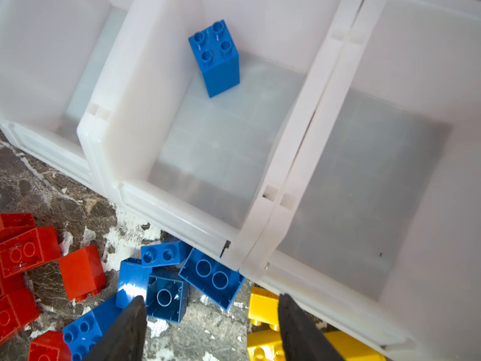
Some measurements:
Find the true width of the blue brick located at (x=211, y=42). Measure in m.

0.031 meters

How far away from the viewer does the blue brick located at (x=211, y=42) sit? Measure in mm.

164 millimeters

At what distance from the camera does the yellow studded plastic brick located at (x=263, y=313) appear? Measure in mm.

168 millimeters

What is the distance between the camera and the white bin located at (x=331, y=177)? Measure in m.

0.178 meters

